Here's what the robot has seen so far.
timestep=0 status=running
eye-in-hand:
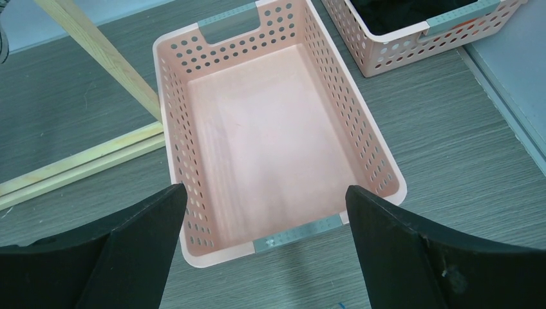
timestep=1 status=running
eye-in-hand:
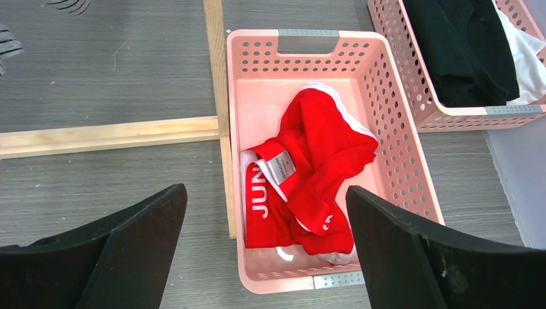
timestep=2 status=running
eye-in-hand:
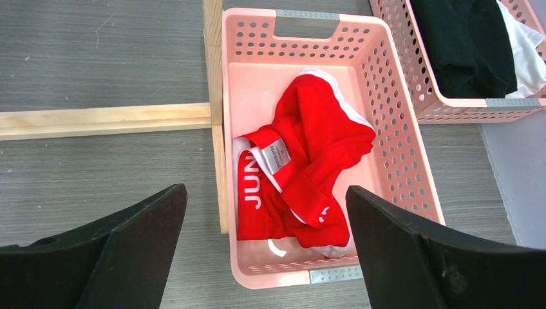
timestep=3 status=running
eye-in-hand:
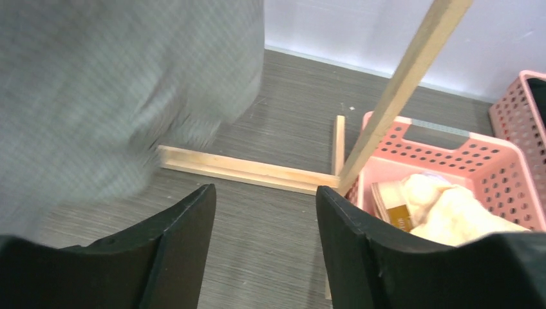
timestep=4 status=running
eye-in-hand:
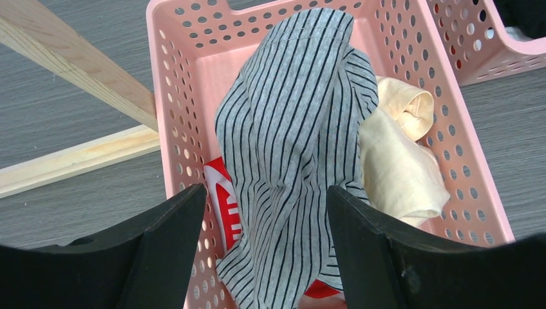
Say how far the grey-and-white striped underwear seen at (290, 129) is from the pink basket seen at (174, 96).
0.123 m
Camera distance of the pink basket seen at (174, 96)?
0.230 m
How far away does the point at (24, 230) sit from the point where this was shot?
0.293 m
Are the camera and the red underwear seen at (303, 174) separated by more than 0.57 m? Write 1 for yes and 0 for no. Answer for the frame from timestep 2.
0
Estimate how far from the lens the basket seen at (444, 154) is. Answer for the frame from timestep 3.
0.401 m
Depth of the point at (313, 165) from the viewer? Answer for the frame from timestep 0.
0.349 m
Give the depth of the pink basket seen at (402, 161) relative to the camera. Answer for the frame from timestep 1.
0.334 m
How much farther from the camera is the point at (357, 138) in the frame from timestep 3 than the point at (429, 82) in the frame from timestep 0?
0.094 m
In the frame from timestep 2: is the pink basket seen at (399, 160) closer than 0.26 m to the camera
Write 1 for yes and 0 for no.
0
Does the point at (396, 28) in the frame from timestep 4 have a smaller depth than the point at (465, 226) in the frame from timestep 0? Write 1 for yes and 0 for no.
1
